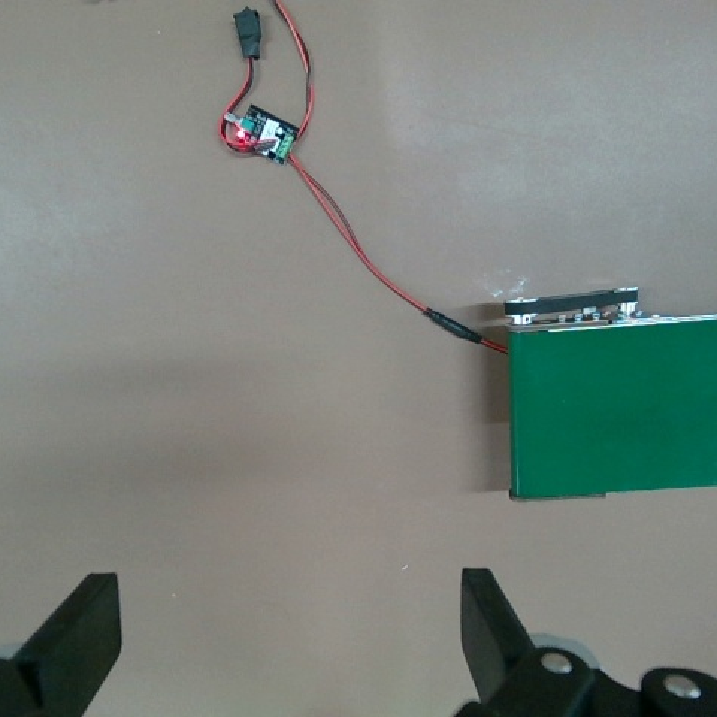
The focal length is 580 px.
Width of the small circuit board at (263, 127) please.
approximately 35 millimeters
